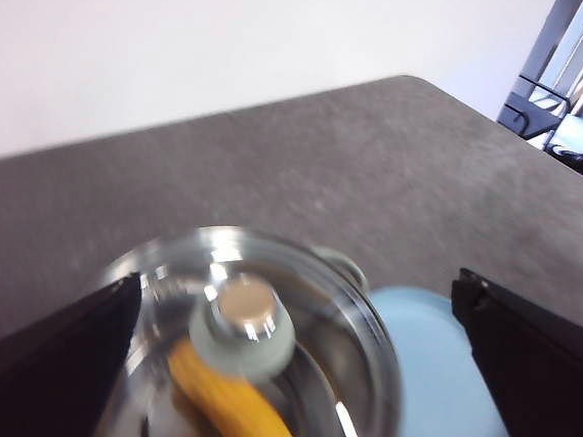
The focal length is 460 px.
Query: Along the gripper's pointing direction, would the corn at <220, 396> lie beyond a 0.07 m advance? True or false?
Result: True
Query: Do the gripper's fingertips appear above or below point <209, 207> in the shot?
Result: Below
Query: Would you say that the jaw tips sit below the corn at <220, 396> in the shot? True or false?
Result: False
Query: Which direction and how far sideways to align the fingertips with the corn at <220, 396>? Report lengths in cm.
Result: 6.1 to the left
